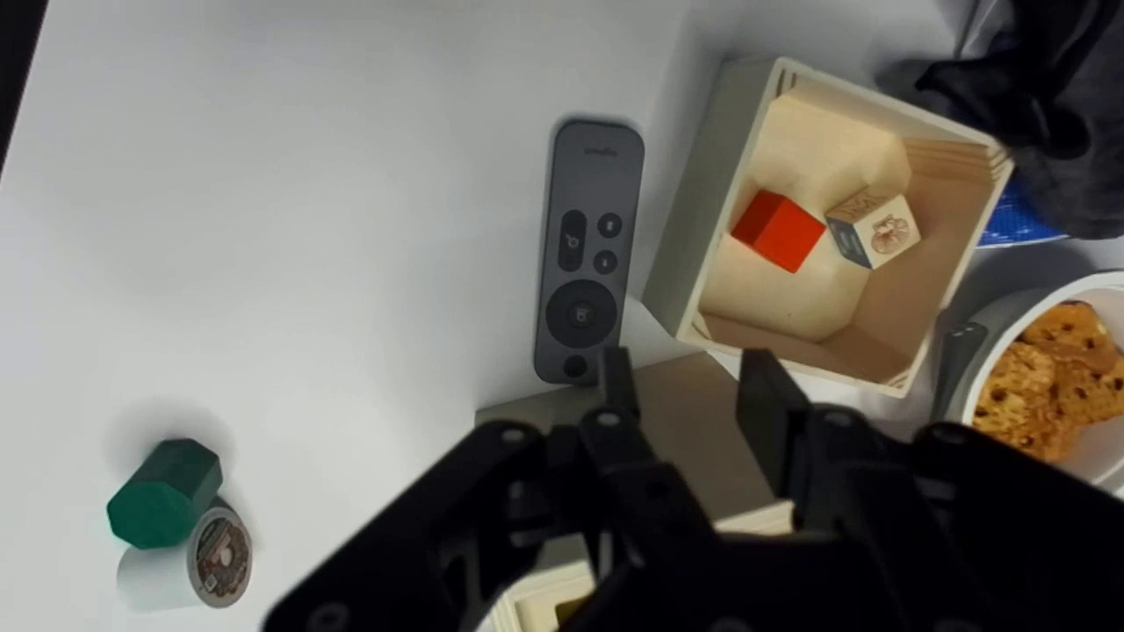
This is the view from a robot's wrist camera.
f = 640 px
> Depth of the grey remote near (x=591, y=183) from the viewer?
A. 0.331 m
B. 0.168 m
A.
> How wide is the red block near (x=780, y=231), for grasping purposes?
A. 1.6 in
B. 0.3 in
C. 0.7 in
A.
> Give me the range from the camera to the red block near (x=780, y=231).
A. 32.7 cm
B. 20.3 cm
A.
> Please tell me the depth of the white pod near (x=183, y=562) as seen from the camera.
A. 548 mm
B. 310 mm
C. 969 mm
B.
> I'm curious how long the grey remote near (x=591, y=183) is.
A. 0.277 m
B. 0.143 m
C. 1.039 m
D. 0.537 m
B.
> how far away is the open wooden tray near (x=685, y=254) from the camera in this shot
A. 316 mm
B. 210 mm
A.
